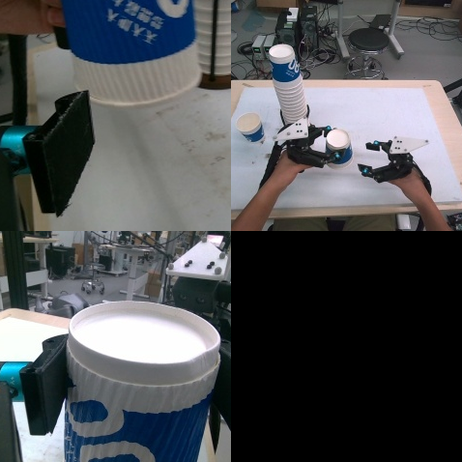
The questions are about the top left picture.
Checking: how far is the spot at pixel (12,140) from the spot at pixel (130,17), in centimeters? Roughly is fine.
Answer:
about 7 centimeters
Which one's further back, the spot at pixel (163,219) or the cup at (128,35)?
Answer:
the spot at pixel (163,219)
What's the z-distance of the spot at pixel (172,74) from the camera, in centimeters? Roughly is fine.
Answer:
about 12 centimeters
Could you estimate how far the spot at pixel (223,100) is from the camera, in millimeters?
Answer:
about 290 millimeters
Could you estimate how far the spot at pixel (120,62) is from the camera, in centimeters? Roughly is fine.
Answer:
about 11 centimeters
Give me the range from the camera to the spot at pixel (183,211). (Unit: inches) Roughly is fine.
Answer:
about 8 inches
